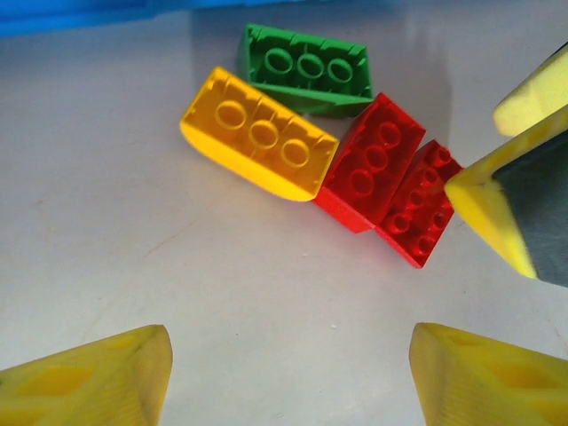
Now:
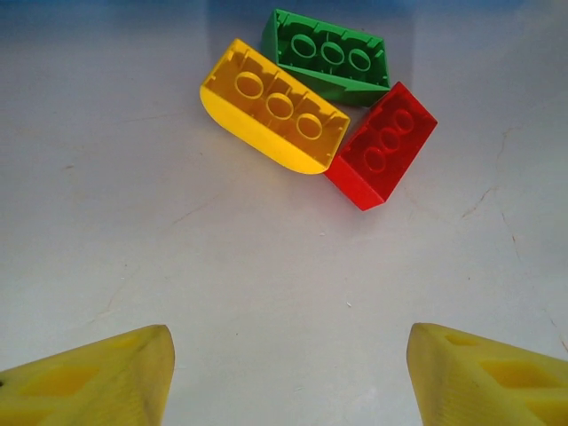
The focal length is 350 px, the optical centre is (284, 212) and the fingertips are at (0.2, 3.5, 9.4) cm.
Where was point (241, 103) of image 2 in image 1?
[224, 134]
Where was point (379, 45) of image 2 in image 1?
[362, 53]
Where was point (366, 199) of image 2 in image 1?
[355, 224]
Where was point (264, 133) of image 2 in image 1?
[247, 163]
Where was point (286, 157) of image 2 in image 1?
[272, 185]
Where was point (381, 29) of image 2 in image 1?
[369, 31]
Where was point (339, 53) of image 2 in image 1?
[318, 65]
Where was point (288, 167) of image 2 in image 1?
[275, 193]
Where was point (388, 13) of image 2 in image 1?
[378, 12]
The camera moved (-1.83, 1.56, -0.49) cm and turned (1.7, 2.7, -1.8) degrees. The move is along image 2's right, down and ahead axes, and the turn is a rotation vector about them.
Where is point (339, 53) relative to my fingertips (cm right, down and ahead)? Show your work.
Match in image 1: (318, 65)
Lens distortion: small
Without the rotation = (318, 65) rotated by (-1.7, -2.7, 1.8) degrees = (305, 78)
Parallax in x = 305 - 339 = -34 px
Pixels from centre = 305 - 284 = 21 px
Depth = (focal length × move right - pixels from centre × move ahead) / parallax = (350 × (-1.83) - 21 × (-0.49)) / (-34) = (-640.5 - (-10.29)) / (-34) = -630.21 / (-34) = 18.5 cm
Right of the camera = (x - centre x) × depth / focal length = (339 - 284) × 18.5 / 350 = 2.9 cm
Down from the camera = (y - centre y) × depth / focal length = (53 - 212) × 18.5 / 350 = -8.4 cm
From the fingertips = (right, down, depth) - fingertips = (2.9, -8.4, 18.5) - (0.2, 3.5, 9.4) = (2.7, -11.9, 9.1) cm
If I closed now, would that point be between the fingertips? no
